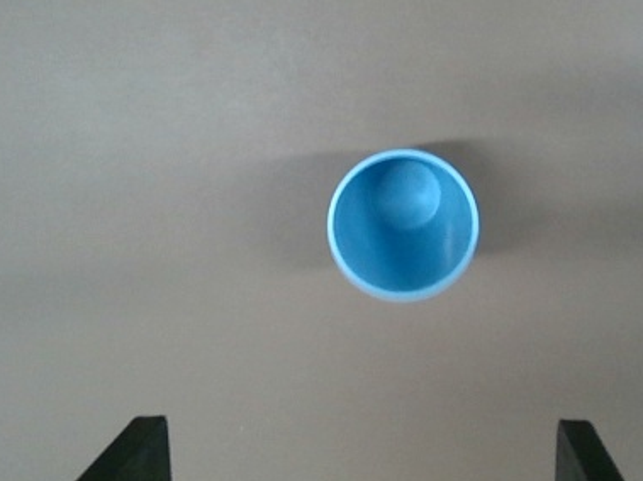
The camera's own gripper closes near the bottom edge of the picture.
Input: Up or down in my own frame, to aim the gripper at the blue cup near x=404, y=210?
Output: up
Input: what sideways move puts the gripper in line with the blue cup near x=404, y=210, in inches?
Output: 0.4 to the right
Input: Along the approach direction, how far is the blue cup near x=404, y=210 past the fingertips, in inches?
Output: 11.0
